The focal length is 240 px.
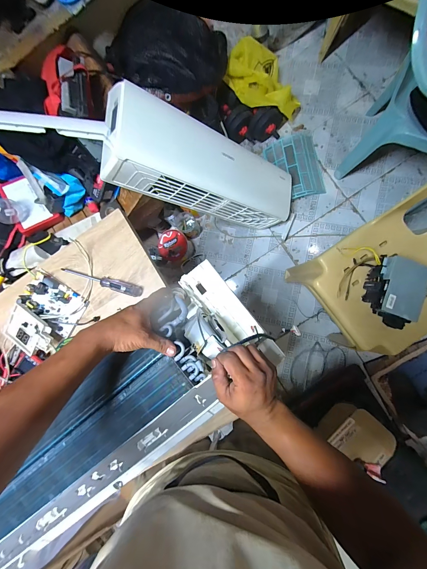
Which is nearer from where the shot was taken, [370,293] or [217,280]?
[217,280]

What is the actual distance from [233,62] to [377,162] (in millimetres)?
847

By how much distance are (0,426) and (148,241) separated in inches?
45.68

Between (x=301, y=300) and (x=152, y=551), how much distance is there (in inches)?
45.78

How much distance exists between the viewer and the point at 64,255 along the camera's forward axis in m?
0.66

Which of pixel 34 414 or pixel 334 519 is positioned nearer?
pixel 34 414

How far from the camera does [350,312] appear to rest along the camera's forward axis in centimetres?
80.7

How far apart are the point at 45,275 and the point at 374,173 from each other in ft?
4.91

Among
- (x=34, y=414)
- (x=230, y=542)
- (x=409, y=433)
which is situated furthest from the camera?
(x=409, y=433)

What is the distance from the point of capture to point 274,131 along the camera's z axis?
124.6 centimetres

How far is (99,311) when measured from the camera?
0.63 metres

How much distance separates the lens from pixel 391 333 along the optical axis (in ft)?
2.44

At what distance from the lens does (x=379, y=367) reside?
1.20 meters

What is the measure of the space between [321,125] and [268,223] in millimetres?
619

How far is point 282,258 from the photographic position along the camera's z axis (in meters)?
1.28

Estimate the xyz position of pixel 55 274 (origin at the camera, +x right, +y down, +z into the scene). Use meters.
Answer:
(-0.423, -0.026, 0.649)

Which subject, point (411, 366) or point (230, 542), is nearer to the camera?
point (230, 542)

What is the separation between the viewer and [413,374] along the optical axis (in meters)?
1.19

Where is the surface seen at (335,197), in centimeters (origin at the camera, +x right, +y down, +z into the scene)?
(63.2, -44.8, 125.3)

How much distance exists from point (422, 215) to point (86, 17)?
1682 mm

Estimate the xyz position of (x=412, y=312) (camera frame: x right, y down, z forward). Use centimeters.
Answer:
(59.8, 8.5, 72.7)

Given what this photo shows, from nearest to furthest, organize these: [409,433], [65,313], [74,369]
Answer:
[74,369], [65,313], [409,433]

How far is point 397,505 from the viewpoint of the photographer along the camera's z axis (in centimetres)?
29.8
